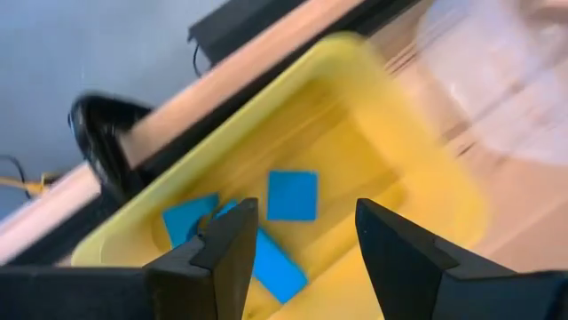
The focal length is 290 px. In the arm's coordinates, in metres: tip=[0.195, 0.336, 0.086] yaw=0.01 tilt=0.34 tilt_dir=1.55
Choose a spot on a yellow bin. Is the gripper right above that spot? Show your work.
Yellow bin: pixel (330, 123)
Spot straight below the gripper: (302, 193)
Gap right in the image ≈ 0.022 m
Gap up in the image ≈ 0.046 m
Image right, in the arm's axes = (cos(yaw), sin(yaw)) = (cos(0.01), sin(0.01)) = (1.000, 0.010)
Image up, in the arm's axes = (-sin(yaw), cos(yaw)) = (-0.010, 1.000)
Move = gap right × image right + gap up × image up = 0.022 × (1.000, 0.010) + 0.046 × (-0.010, 1.000) = (0.022, 0.046) m
New position = tip + move = (0.195, 0.336) + (0.022, 0.046) = (0.217, 0.382) m
Distance to move = √(0.022² + 0.046²) = 0.051 m
Lined up (within 0.02 m)? 0.051 ≥ 0.02, so no
